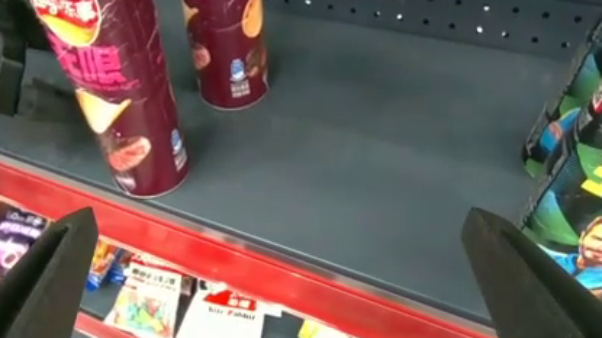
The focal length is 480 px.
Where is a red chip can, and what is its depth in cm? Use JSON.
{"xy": [99, 16], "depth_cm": 26.3}
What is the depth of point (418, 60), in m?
0.464
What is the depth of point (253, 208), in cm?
37.6
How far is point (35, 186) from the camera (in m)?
0.431
